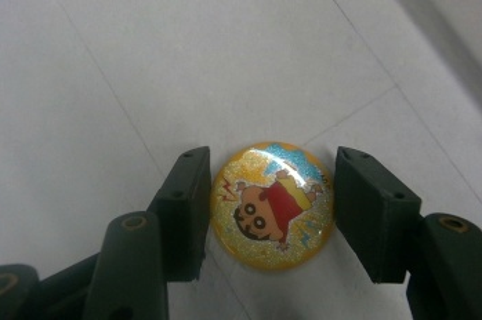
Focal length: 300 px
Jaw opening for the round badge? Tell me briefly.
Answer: Somewhere near 3.5 cm.
